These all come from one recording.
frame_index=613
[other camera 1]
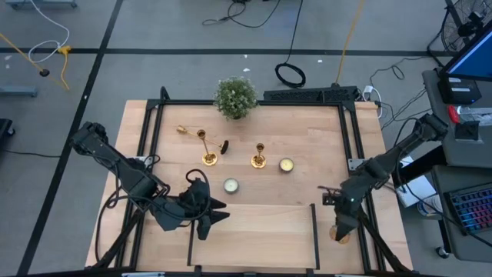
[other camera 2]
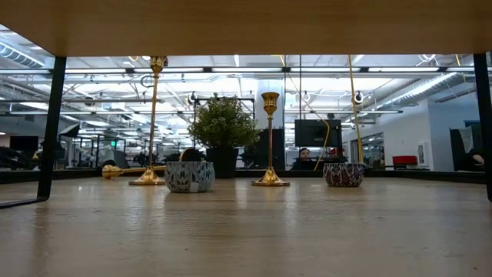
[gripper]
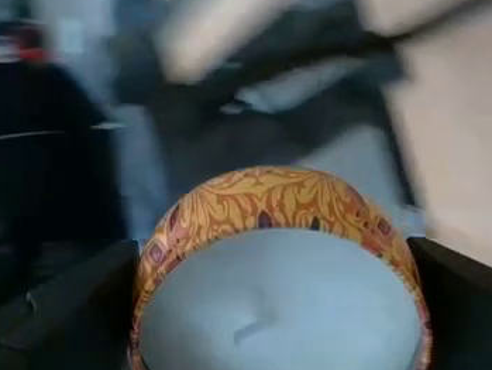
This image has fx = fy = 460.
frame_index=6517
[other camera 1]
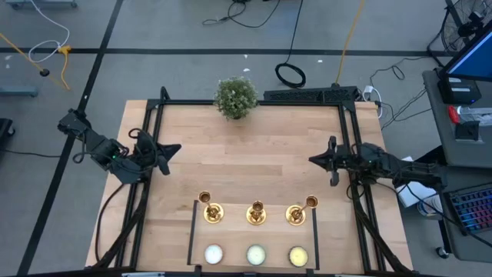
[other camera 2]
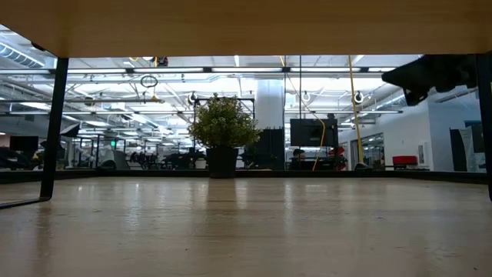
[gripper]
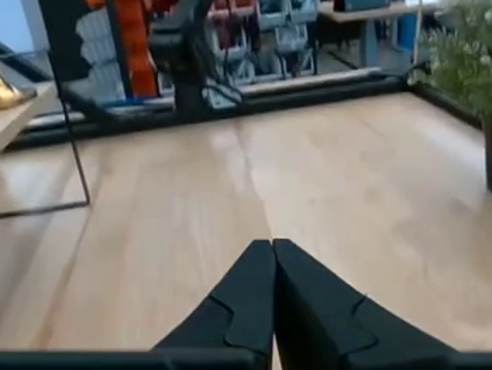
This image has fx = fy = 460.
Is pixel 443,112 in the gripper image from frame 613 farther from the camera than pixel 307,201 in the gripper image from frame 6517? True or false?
False

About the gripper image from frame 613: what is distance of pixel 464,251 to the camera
Approx. 30.3 centimeters

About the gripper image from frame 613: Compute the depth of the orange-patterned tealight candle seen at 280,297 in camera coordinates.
Approx. 9.2 centimeters

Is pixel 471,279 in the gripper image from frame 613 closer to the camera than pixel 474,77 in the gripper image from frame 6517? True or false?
True

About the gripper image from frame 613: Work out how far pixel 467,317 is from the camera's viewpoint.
Approx. 8.3 centimeters

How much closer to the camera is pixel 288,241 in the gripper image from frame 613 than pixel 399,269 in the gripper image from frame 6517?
27.7 centimeters

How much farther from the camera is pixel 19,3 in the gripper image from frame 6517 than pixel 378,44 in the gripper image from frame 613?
432.2 centimeters

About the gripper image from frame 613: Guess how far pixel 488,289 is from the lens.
Approx. 7.9 centimeters

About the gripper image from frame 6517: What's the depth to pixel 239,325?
Approx. 6.5 centimeters

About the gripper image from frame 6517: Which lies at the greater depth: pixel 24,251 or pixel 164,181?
Pixel 164,181

